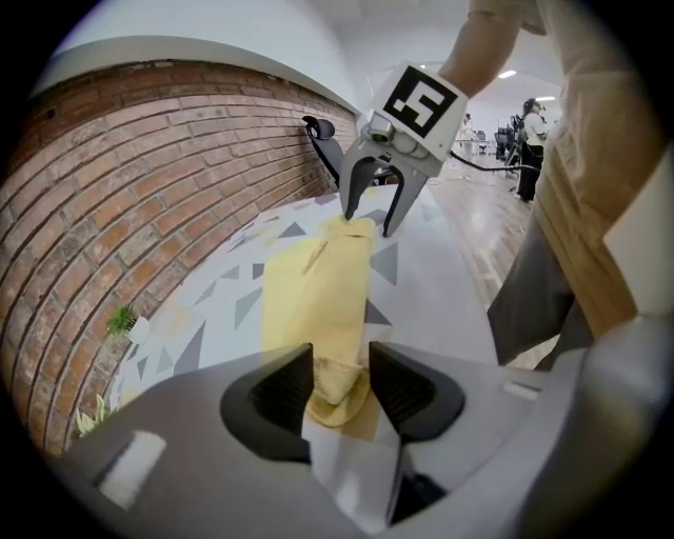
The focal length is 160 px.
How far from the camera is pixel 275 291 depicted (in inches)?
7.79

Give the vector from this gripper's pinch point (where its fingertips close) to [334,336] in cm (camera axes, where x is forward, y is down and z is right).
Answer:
(2.0, 0.6, -1.2)

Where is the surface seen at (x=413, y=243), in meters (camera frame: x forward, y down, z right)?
(0.195, -0.031, 0.097)

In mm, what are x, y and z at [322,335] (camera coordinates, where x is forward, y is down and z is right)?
(131, 59, -14)

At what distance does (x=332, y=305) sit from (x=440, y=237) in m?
0.168

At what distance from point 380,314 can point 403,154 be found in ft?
0.571

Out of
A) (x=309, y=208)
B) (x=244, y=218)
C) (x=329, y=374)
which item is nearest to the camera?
(x=329, y=374)

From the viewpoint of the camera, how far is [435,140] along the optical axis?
0.106m

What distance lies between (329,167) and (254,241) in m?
0.666

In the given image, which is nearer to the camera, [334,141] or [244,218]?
[244,218]

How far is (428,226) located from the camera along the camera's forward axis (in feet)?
0.706

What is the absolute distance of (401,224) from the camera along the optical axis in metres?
0.237

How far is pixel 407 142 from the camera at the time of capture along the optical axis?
0.133 m

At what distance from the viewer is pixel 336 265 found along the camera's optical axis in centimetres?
18.8

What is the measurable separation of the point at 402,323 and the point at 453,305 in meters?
0.049

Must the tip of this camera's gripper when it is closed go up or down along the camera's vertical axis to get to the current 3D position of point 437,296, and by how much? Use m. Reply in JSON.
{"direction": "up", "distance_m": 0.027}

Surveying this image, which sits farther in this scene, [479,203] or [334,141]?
[479,203]

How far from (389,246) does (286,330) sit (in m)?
0.159

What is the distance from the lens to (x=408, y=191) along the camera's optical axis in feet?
0.560

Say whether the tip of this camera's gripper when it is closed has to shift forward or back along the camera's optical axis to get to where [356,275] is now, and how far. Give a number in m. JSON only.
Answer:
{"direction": "forward", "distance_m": 0.062}

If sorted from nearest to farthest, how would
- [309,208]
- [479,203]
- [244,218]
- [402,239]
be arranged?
[402,239] < [309,208] < [244,218] < [479,203]

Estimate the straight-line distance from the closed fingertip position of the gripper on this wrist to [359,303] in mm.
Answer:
44

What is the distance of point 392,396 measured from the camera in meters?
0.077

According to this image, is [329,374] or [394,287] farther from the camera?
[394,287]

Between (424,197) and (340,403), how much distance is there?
37.4 centimetres

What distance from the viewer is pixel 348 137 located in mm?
1600

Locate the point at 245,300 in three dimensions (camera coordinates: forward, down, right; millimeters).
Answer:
(201, 46, -131)
